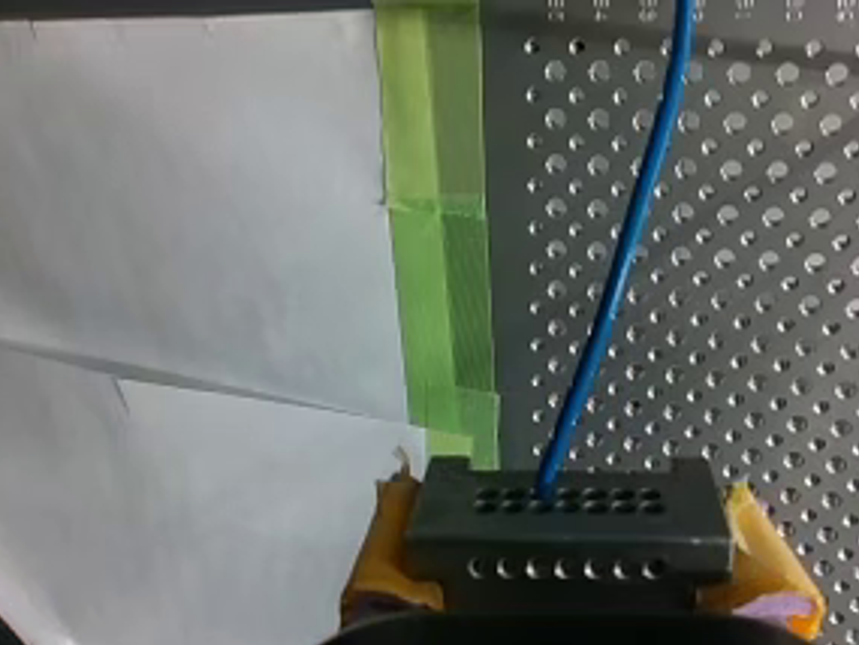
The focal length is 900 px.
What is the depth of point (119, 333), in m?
0.531
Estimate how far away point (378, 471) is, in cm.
51.6
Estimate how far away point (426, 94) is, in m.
0.421
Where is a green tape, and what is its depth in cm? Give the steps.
Position in the image: (450, 263)
Edge pixels: (392, 235), (485, 231)
Size in the image = √((485 − 392)² + (235 − 231)²) = 93 px
True size ≈ 4.8 cm
Distance = focal length × true size / size in the image = 900 × 4.8 / 93 = 46.5 cm
